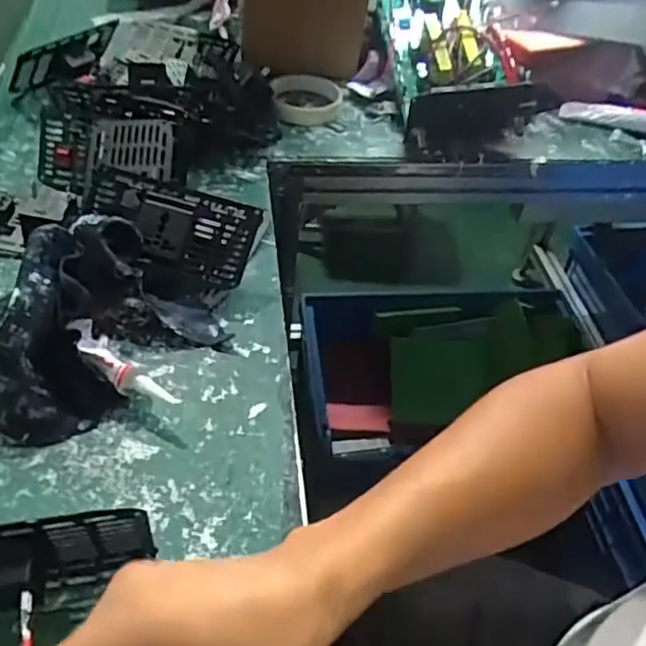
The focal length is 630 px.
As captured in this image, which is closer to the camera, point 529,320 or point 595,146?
point 595,146

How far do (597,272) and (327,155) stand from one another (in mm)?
1055

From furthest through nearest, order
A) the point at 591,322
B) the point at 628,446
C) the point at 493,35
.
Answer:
the point at 591,322
the point at 493,35
the point at 628,446

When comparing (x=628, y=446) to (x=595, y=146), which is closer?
(x=628, y=446)

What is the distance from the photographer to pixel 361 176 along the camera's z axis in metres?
0.66

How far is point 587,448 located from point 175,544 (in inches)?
9.48

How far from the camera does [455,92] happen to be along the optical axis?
2.000ft

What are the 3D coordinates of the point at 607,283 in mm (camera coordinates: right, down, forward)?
(678, -94, 1501)

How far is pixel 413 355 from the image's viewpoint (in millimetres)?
1220

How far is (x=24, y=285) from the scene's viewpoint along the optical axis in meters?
0.38

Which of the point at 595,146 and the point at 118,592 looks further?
the point at 595,146

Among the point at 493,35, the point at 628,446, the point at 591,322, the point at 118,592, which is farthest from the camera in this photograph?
the point at 591,322

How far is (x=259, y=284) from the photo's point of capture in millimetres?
504

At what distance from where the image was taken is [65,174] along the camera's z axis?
0.54m

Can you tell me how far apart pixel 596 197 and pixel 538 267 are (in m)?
0.89

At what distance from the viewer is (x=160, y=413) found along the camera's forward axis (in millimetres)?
411

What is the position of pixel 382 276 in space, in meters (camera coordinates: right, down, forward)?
(0.169, -0.133, 1.781)

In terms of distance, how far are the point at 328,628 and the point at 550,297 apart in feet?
3.49

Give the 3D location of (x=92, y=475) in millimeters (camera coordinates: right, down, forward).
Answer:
(-138, 92, 375)

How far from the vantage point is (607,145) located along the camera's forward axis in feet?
2.29

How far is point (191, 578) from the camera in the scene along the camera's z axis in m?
0.26

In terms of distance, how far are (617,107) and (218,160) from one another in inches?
18.76

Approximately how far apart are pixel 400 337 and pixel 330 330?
129 mm
